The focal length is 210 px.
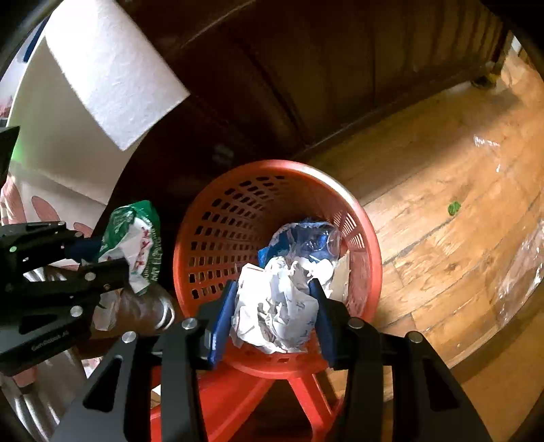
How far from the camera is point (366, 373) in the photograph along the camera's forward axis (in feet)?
0.162

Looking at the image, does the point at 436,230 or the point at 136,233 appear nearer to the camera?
the point at 136,233

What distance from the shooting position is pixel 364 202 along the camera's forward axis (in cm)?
42.3

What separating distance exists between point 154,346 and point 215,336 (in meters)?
0.026

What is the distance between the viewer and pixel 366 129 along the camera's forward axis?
1.370 feet

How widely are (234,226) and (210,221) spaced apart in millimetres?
56

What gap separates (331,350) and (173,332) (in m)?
0.060

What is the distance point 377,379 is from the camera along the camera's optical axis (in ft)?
0.151

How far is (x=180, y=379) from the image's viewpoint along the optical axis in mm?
47

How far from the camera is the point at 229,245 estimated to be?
0.354 m

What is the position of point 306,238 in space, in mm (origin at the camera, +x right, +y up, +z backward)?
(64, -9, -375)

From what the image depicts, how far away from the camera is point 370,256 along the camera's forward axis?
18.6 cm

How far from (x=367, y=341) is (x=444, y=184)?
48.4cm

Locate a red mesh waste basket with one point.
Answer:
(218,221)

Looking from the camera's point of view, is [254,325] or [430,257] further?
[430,257]

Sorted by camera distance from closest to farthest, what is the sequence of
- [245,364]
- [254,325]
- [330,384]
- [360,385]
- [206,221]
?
1. [360,385]
2. [254,325]
3. [245,364]
4. [206,221]
5. [330,384]

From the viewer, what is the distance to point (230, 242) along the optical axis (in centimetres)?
35.4

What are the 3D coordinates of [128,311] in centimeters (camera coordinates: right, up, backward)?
(-27.8, -15.1, -31.9)

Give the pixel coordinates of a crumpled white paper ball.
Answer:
(275, 306)

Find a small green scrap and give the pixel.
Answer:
(454,207)

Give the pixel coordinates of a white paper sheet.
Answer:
[112, 71]
